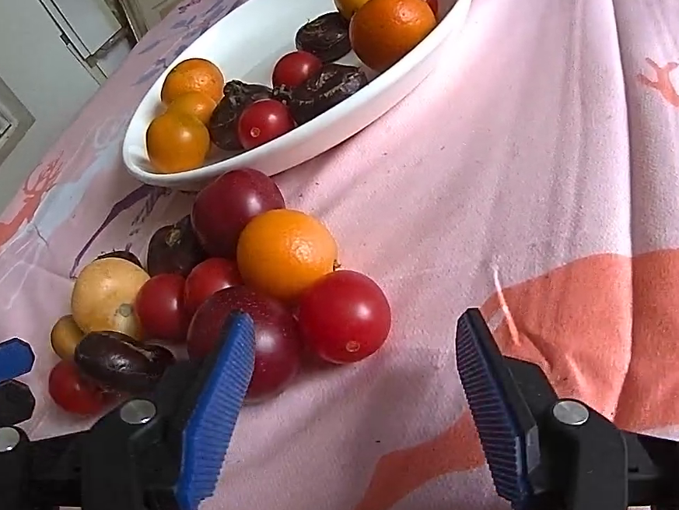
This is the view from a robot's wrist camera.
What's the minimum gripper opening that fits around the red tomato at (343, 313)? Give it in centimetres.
2.9 centimetres

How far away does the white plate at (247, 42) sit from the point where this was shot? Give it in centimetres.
38.1 centimetres

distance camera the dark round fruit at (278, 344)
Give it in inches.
5.5 inches

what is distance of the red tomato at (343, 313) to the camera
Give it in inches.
5.5 inches

